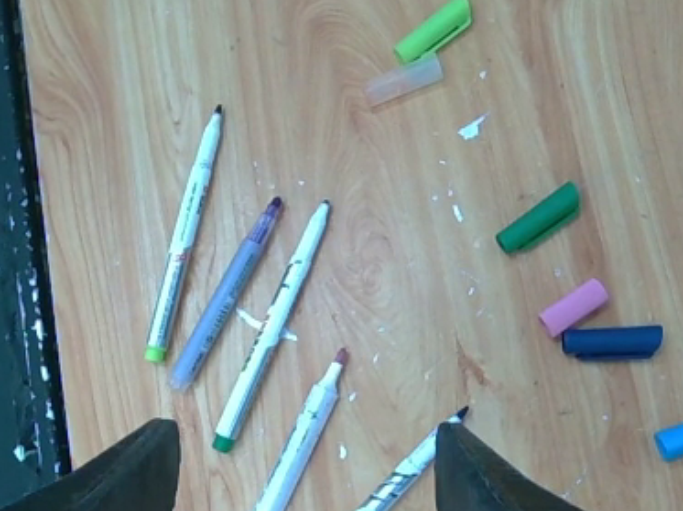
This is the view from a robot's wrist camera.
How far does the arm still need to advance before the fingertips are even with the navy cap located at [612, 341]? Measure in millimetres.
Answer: approx. 122 millimeters
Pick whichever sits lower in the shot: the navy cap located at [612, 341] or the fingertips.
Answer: the fingertips
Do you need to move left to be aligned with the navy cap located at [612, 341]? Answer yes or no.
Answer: no
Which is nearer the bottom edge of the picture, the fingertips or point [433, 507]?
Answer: point [433, 507]
